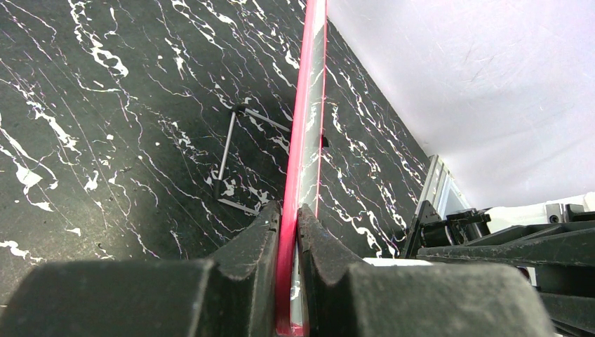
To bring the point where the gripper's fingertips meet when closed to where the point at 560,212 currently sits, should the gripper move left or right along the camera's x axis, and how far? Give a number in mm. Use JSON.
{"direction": "right", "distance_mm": 167}

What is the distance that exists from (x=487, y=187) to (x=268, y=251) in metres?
0.900

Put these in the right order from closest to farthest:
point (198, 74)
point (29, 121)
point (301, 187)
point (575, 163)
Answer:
point (301, 187) → point (29, 121) → point (198, 74) → point (575, 163)

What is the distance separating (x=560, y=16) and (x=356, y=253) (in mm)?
574

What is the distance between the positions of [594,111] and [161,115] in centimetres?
81.2

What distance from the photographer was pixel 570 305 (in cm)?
13.3

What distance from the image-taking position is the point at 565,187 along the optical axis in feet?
2.352

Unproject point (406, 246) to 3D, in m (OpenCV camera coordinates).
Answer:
(0.227, 0.149, 0.598)

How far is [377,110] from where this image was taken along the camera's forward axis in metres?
0.720

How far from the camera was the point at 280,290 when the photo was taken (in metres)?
0.111

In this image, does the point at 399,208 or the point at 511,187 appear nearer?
the point at 399,208

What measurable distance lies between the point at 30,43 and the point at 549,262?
17.79 inches

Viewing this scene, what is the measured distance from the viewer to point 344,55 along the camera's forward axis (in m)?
0.708

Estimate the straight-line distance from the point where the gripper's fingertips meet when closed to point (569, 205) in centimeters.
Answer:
17.6

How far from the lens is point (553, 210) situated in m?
0.187

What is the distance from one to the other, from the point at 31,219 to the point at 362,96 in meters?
0.622

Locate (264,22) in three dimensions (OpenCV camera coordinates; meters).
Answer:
(-0.051, -0.276, 0.560)

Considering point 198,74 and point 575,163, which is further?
point 575,163

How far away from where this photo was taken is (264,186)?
0.428 m

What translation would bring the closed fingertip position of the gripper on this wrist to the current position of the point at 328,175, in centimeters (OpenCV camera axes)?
(6.6, -1.2, 37.5)

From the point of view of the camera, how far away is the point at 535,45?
0.590m

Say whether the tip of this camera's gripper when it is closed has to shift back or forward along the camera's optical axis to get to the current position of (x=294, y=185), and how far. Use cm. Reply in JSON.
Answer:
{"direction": "back", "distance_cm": 2.0}

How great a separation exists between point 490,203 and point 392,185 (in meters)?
0.392

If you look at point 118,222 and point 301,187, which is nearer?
point 301,187

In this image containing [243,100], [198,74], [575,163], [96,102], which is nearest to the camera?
[96,102]

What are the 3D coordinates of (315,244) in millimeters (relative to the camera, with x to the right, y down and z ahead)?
(7, 22, 90)

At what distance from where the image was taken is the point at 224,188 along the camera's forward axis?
1.268 feet
